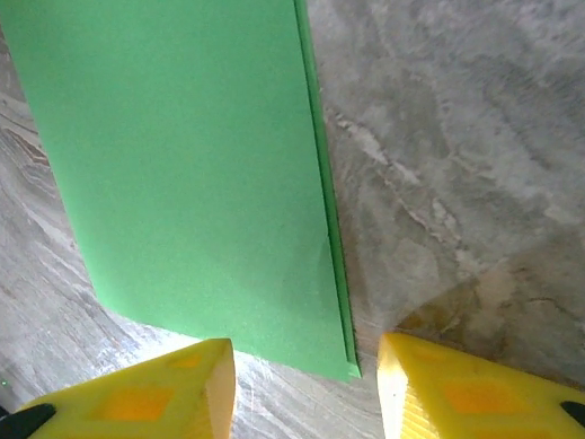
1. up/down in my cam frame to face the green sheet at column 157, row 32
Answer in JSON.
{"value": "up"}
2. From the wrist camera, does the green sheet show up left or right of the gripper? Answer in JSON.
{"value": "left"}
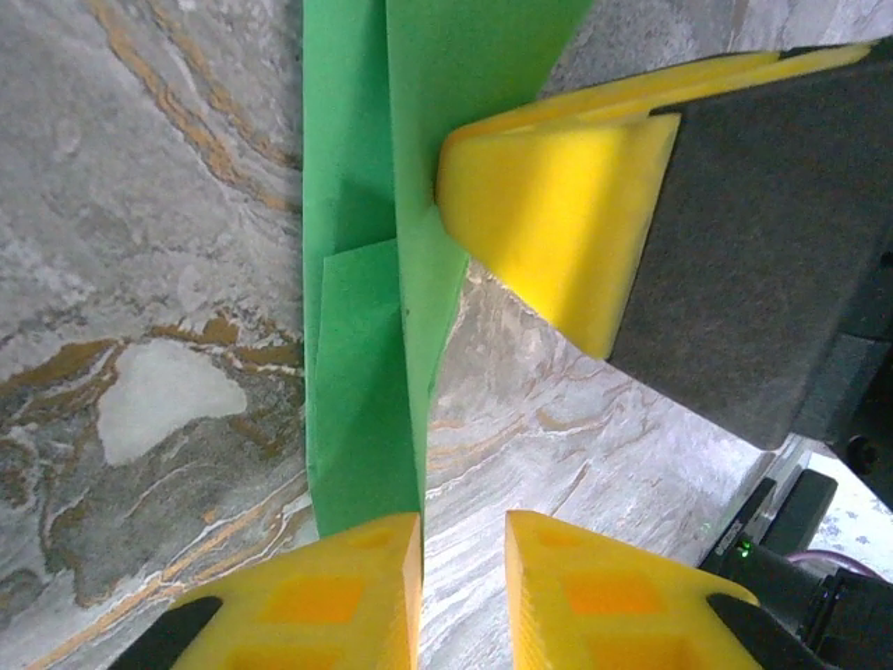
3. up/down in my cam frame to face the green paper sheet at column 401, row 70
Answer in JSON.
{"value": "up"}
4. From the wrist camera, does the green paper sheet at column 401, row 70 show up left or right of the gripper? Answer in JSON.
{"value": "left"}
